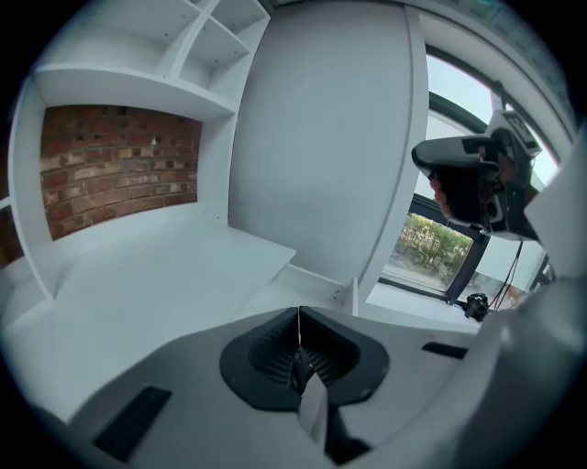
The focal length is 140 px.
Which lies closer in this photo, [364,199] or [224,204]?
[224,204]

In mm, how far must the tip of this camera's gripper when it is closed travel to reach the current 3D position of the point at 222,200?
603

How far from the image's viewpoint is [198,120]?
1.527ft

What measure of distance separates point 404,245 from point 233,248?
1.199 m

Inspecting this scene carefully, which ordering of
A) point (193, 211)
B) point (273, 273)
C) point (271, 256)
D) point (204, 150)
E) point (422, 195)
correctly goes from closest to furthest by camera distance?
point (273, 273), point (271, 256), point (204, 150), point (193, 211), point (422, 195)

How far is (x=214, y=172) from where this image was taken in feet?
1.773

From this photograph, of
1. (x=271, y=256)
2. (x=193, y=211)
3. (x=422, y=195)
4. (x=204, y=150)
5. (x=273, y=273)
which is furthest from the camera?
(x=422, y=195)

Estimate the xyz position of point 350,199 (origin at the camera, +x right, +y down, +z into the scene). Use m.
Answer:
(0.287, -0.190, 0.679)

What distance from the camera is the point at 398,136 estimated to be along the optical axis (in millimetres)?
501

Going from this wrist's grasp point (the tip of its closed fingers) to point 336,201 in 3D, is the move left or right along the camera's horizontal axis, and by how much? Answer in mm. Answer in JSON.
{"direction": "right", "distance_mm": 208}

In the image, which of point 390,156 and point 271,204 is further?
point 271,204

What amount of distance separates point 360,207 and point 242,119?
0.936 metres

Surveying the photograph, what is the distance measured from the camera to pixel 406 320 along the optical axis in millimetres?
676

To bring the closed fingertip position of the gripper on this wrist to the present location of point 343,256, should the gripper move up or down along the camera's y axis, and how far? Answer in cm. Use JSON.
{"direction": "down", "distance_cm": 6.6}

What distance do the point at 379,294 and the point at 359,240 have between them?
594mm

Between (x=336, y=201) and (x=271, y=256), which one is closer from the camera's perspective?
(x=271, y=256)

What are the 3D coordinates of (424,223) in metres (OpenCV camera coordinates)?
(0.978, -0.097, 0.829)

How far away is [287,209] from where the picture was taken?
2.678ft

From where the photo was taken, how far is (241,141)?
2.558ft

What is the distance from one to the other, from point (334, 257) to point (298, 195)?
1.387ft

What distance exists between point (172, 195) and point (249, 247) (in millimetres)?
528

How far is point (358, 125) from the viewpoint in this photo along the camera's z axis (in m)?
0.550

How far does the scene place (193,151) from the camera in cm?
56.9

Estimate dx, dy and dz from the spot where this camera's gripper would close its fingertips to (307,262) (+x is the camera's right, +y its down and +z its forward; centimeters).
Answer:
(7.0, 11.9, 76.7)

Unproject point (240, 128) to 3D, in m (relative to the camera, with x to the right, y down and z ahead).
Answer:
(-0.366, -0.717, 0.753)

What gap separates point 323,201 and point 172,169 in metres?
0.796

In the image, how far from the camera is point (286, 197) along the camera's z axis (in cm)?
79.6
